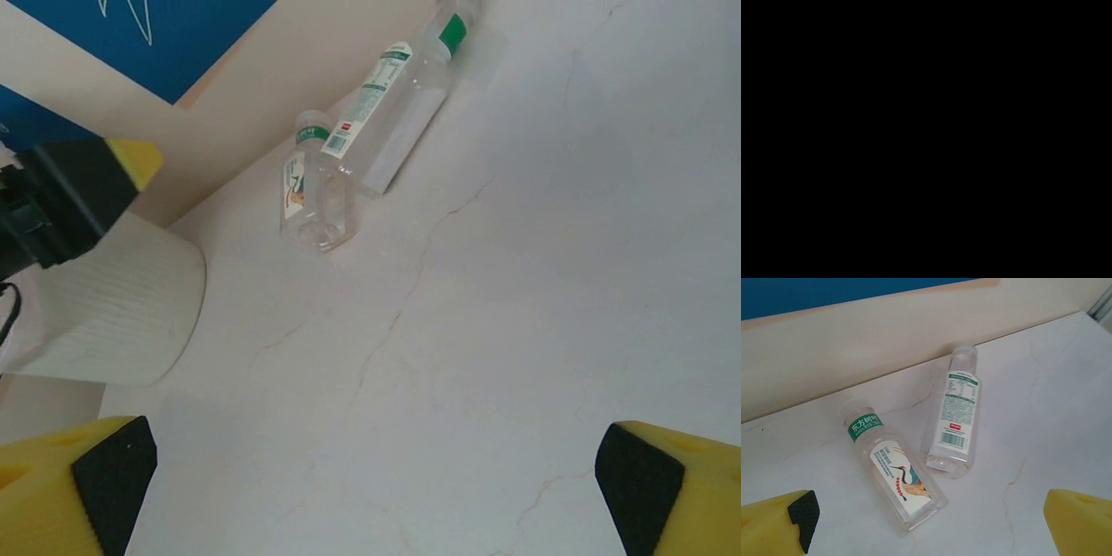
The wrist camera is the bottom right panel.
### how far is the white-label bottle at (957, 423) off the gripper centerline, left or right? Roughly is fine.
3 cm to the right

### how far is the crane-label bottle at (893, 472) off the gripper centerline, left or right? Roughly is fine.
4 cm to the left

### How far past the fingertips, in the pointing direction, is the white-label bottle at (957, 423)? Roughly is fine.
about 16 cm

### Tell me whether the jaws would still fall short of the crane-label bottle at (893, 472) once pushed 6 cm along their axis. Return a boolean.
true

